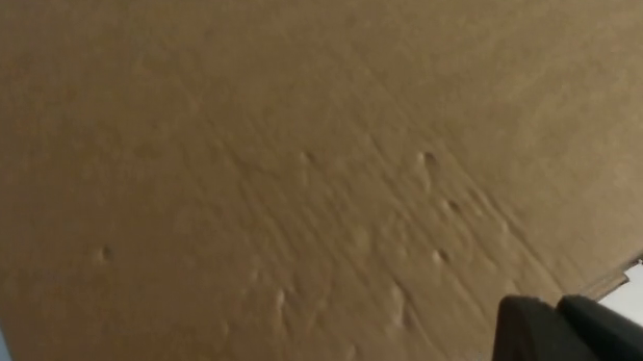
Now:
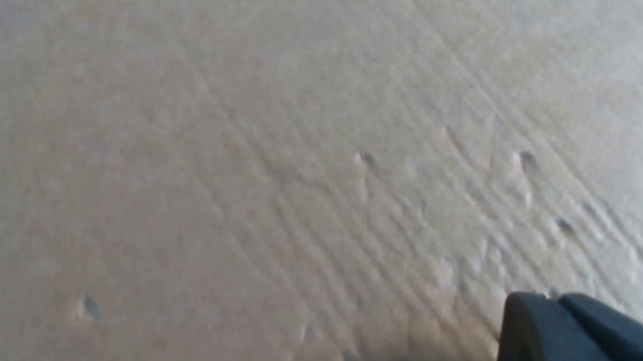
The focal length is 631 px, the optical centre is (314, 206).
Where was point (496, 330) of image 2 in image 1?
[398, 278]
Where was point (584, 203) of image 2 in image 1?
[469, 189]
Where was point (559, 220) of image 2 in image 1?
[450, 201]
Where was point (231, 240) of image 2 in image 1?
[207, 212]
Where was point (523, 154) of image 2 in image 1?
[426, 154]
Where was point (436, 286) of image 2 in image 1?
[354, 245]
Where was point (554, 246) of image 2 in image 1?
[444, 219]
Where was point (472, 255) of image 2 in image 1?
[383, 224]
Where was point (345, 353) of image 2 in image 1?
[285, 291]
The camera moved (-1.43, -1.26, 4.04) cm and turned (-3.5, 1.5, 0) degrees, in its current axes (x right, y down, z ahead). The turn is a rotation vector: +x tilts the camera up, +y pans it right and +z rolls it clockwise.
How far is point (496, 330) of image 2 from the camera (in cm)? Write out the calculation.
Same point in image 1: (398, 278)
Lens distortion: small
Without the rotation = (398, 278) rotated by (3.5, -1.5, 0) degrees = (381, 239)
Parallax in x = 381 - 496 = -115 px
Pixels from centre = 381 - 314 = 67 px
Depth = (focal length * move right - pixels from centre * move ahead) / parallax = (631 * (-1.43) - 67 * 4.04) / (-115) = (-902.33 - 270.68) / (-115) = -1173.01 / (-115) = 10.2 cm
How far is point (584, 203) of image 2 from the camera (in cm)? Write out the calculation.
Same point in image 1: (469, 189)
Lens distortion: small
Without the rotation = (469, 189) rotated by (3.5, -1.5, 0) degrees = (452, 151)
Parallax in x = 452 - 584 = -132 px
Pixels from centre = 452 - 314 = 138 px
Depth = (focal length * move right - pixels from centre * move ahead) / parallax = (631 * (-1.43) - 138 * 4.04) / (-132) = (-902.33 - 557.52) / (-132) = -1459.85 / (-132) = 11.1 cm
